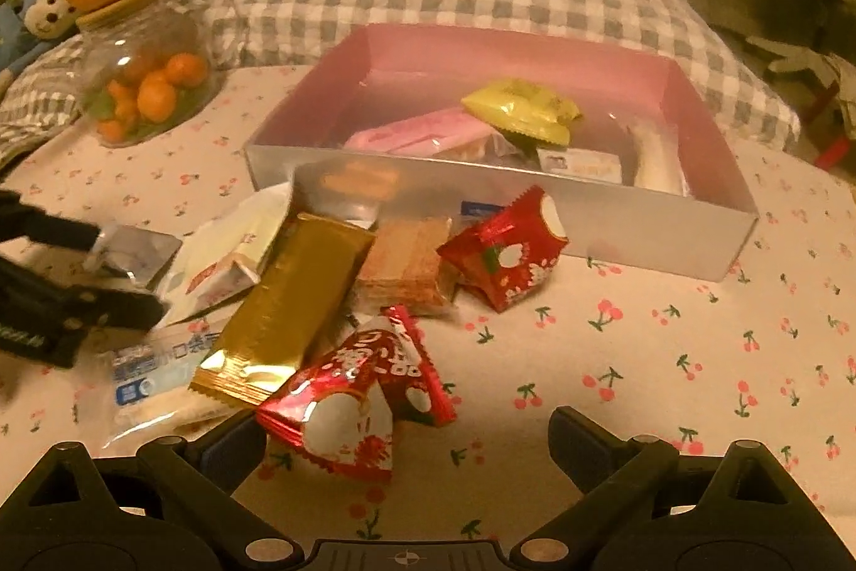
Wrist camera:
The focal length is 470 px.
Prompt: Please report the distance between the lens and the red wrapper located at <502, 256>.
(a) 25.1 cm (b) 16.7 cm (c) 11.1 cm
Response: (b)

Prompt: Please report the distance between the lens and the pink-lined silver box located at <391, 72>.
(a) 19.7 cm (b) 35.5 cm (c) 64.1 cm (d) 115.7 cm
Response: (b)

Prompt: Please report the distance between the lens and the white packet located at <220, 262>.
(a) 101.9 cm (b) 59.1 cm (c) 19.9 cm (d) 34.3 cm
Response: (c)

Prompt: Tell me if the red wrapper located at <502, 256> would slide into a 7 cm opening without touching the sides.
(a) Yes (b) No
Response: (a)

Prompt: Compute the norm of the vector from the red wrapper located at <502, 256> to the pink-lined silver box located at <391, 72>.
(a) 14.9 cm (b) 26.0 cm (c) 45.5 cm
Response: (b)

